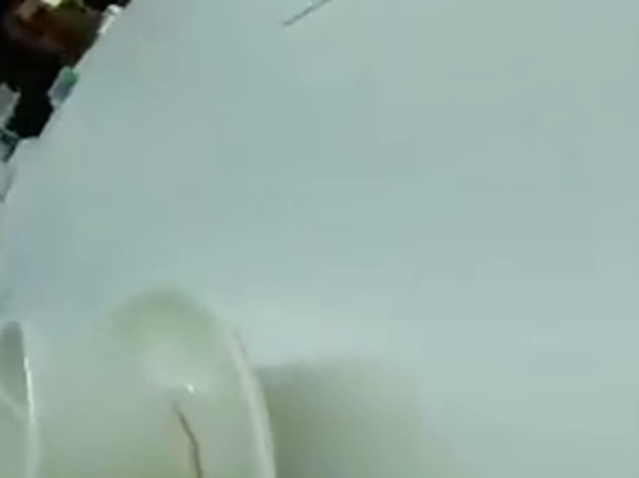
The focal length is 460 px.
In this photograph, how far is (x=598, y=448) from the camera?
10.4 centimetres

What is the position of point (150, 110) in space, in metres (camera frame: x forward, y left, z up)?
(0.442, 0.169, 0.136)

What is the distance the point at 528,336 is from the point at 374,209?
0.284ft

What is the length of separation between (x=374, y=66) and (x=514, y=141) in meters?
0.10

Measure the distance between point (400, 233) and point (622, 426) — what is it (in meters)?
0.11

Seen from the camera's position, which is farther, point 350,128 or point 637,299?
point 350,128

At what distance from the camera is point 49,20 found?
4.14m

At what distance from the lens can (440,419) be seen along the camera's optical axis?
0.454 ft

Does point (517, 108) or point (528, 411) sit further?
point (517, 108)

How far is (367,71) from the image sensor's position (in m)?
0.24

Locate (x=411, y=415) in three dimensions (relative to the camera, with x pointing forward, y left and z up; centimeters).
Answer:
(14.6, -3.2, -5.8)

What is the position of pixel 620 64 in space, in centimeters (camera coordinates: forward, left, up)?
(14.5, -11.9, 7.0)

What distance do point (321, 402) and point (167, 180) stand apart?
0.765 feet

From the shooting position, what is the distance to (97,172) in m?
0.48

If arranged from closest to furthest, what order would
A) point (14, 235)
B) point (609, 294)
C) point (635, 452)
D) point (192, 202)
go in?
point (635, 452) → point (609, 294) → point (192, 202) → point (14, 235)

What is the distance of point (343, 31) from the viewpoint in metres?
0.27

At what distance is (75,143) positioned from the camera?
638 millimetres

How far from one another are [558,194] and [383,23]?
0.16m

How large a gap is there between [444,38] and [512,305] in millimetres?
141

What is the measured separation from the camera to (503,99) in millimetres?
175

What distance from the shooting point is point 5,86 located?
4194 millimetres

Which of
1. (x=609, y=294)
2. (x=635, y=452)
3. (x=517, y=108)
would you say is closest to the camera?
(x=635, y=452)

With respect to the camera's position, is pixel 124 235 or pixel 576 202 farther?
pixel 124 235
